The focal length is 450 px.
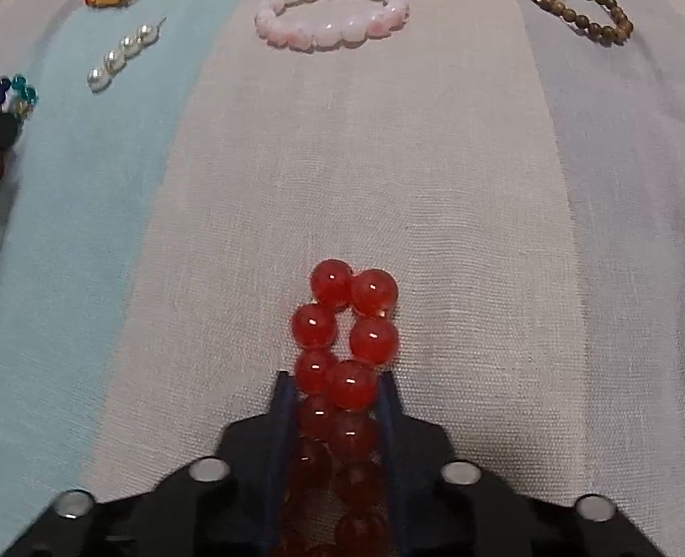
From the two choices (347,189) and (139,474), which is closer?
(139,474)

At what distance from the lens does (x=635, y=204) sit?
13.8 cm

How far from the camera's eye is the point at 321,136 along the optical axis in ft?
0.521

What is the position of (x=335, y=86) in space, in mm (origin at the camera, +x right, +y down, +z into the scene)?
(-3, -78, 170)

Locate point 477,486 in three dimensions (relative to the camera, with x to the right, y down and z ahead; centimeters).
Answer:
(2.4, 3.7, 7.2)

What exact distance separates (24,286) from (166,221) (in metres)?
0.068

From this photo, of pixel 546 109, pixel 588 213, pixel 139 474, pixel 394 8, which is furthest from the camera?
pixel 394 8

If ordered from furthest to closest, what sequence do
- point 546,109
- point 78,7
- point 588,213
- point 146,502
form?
point 78,7 > point 546,109 > point 588,213 > point 146,502

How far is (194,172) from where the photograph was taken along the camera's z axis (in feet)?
0.516

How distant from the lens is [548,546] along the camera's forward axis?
0.199 ft

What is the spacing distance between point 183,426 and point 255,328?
0.037 meters

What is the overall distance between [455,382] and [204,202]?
0.335 ft

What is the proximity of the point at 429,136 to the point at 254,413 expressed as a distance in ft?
0.367

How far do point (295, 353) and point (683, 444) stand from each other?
12.6cm

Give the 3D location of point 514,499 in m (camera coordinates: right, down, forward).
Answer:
(0.030, 0.039, 0.068)

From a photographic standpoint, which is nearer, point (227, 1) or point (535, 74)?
point (535, 74)

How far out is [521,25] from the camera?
0.186 metres

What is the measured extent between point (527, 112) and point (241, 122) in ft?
0.372

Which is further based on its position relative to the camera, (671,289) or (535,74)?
(535,74)

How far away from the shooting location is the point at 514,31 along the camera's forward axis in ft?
0.603

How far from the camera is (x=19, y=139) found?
0.182m

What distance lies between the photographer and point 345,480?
0.341 ft

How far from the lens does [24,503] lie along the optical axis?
0.109 m
